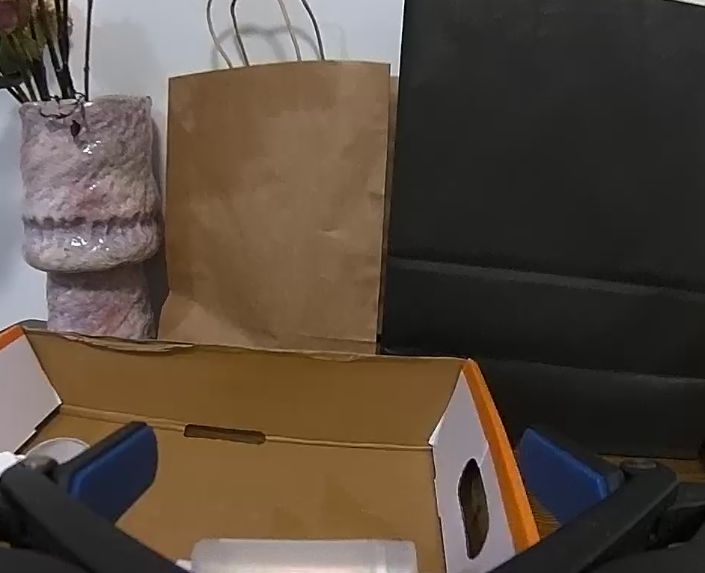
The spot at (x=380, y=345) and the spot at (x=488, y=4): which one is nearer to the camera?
spot at (x=488, y=4)

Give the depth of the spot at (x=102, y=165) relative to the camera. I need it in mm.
418

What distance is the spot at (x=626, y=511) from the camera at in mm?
72

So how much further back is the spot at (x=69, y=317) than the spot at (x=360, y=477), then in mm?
115

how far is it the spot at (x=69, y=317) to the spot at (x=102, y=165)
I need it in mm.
140

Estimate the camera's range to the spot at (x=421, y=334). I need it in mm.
380

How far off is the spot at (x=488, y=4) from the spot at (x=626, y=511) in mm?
339

